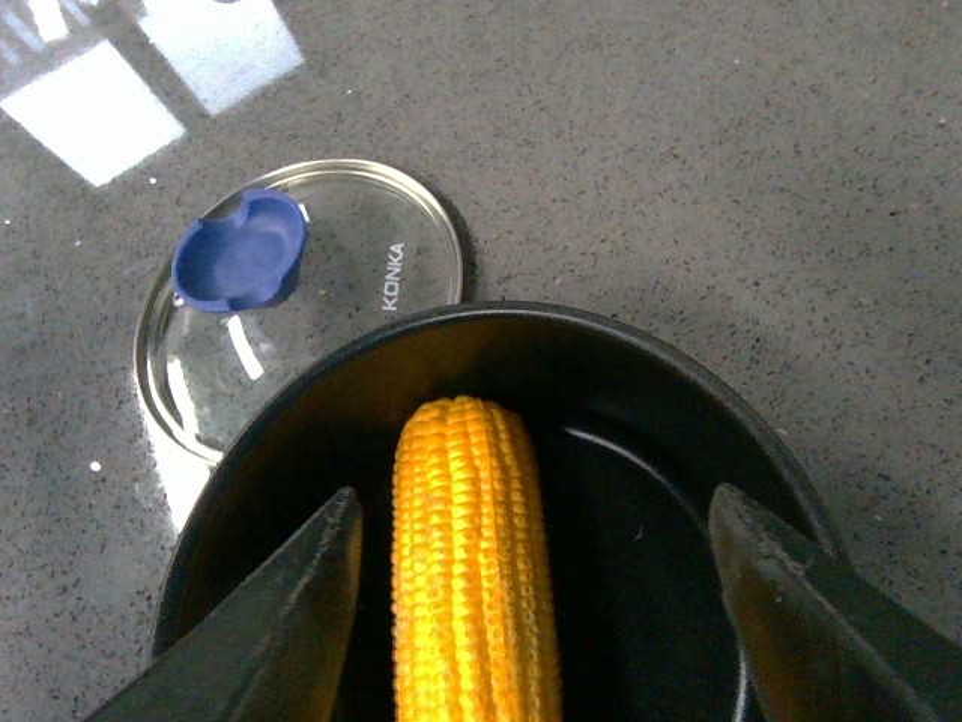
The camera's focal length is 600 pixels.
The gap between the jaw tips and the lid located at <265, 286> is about 17 centimeters.
